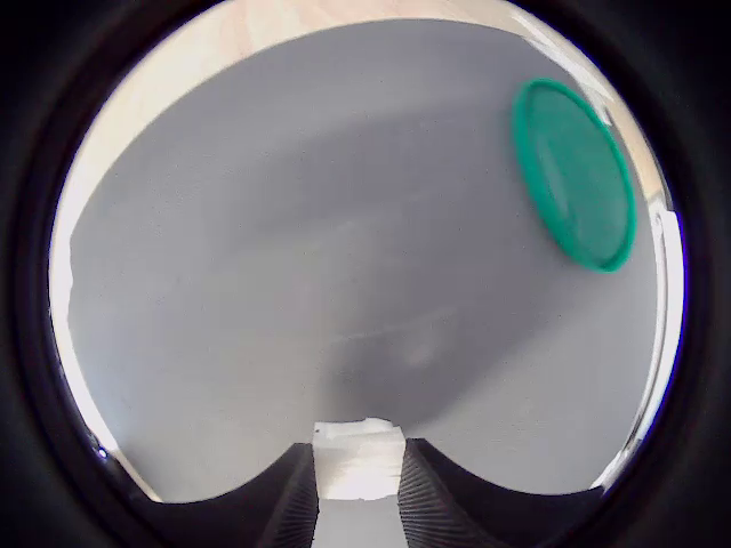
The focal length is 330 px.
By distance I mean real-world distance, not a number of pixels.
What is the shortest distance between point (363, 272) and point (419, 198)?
0.086 feet

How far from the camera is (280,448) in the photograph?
9.5cm

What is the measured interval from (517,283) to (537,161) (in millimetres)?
43

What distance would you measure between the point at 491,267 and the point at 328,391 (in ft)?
0.202

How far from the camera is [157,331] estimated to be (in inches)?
3.46

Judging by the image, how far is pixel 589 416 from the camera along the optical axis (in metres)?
0.103

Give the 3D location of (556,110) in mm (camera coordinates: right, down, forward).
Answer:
(79, -73, 84)

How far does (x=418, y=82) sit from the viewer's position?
84 mm

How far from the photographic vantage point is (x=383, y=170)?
0.087 meters

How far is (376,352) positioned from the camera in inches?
3.64

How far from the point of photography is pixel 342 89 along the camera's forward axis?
0.272 ft

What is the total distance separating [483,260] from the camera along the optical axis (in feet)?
0.299

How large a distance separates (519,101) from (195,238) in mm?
120

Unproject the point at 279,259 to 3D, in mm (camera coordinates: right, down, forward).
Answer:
(-25, -7, 88)
